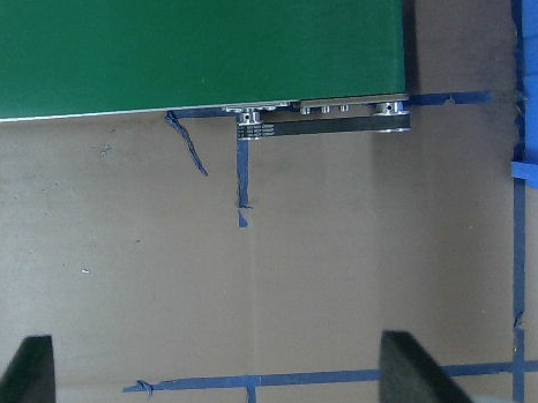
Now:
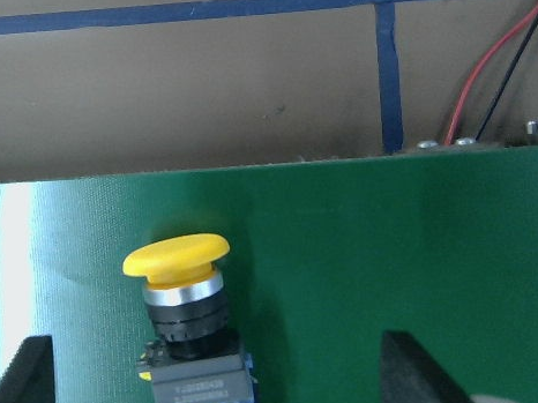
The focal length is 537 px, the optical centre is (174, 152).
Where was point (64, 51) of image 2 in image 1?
out of view
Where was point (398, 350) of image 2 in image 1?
on the gripper
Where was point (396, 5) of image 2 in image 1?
out of view
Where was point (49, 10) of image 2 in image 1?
out of view
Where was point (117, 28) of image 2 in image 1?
out of view
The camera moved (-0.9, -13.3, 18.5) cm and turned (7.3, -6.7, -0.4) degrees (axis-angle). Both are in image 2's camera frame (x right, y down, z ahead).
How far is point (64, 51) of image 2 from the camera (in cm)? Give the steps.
Match in image 1: out of view, so can't triangulate
Estimated depth ≈ 29.9 cm
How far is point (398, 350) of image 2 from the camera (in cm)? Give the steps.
Match in image 1: it moves with the camera, so can't triangulate
Estimated depth ≈ 13.3 cm
